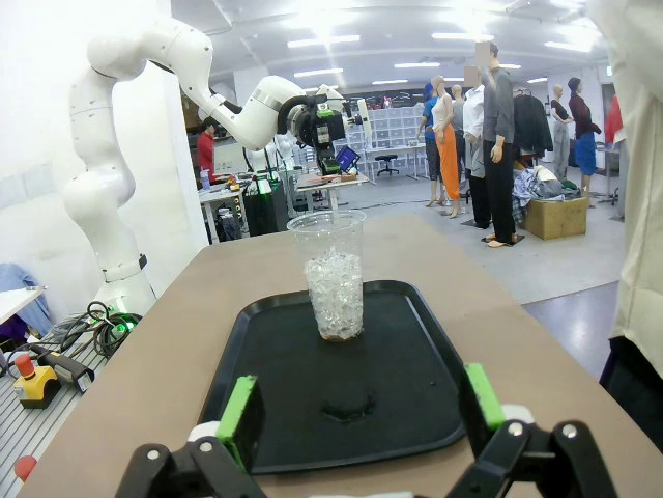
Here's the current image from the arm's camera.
> Which sits closer to the camera, the surface at (494, 247) or the surface at (124, 465), in this frame?
Pretty sure it's the surface at (124, 465).
> Judge whether the surface at (191, 480) lies more than 11 centimeters away from the camera.
no
> the surface at (99, 32) or the surface at (20, 340) nearer to camera
That's the surface at (99, 32).
> From this vantage point, how far off is the surface at (565, 248)?
Estimated at 275.9 centimeters.
> What's the camera's distance to the surface at (375, 412)?
Approximately 31.2 centimeters.
